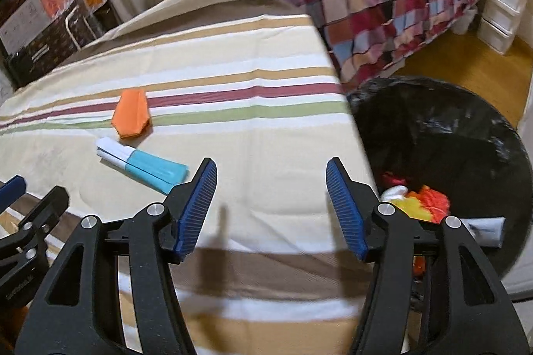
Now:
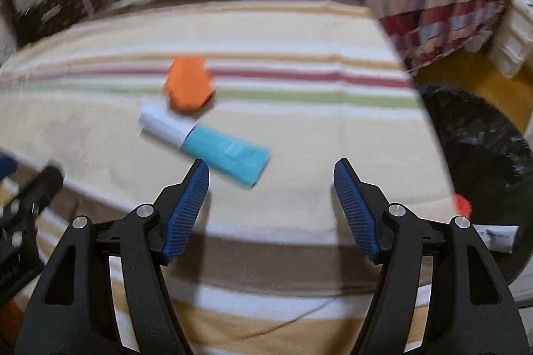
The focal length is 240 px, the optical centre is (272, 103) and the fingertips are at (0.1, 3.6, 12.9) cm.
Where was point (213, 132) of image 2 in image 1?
[145, 154]
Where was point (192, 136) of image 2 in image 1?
[131, 159]
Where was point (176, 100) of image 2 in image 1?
[119, 129]
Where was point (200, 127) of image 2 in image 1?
[138, 151]
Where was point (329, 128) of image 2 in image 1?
[241, 143]
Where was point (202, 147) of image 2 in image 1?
[139, 168]
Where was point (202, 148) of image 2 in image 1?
[138, 168]
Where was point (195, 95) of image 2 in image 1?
[134, 124]
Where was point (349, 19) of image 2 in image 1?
[284, 29]
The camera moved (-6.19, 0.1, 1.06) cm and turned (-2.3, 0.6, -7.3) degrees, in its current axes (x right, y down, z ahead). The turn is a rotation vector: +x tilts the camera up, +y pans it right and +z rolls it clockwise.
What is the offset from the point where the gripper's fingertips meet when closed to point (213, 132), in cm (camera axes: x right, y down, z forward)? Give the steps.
Match in image 1: (145, 154)
Lens distortion: too large to triangulate
Depth ~ 14.3 cm
Right of the camera = (x - centre x) * depth / focal length = (213 - 272) * 14.3 / 240 = -3.5 cm
Down from the camera = (y - centre y) * depth / focal length = (132 - 103) * 14.3 / 240 = 1.7 cm
From the fingertips = (right, down, depth) - fingertips = (-3.5, 1.7, 14.3) - (0.1, 3.6, 12.9) = (-3.6, -1.9, 1.4) cm
If I closed now, would that point be between the fingertips? no
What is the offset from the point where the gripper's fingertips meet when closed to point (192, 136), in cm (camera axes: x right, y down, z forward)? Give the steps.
Match in image 1: (131, 159)
Lens distortion: too large to triangulate
Depth ~ 14.0 cm
Right of the camera ~ -4.9 cm
Down from the camera ~ 2.0 cm
From the fingertips = (right, down, depth) - fingertips = (-4.9, 2.0, 14.0) - (0.1, 3.6, 12.9) = (-5.0, -1.6, 1.1) cm
If I closed now, would that point be between the fingertips? maybe
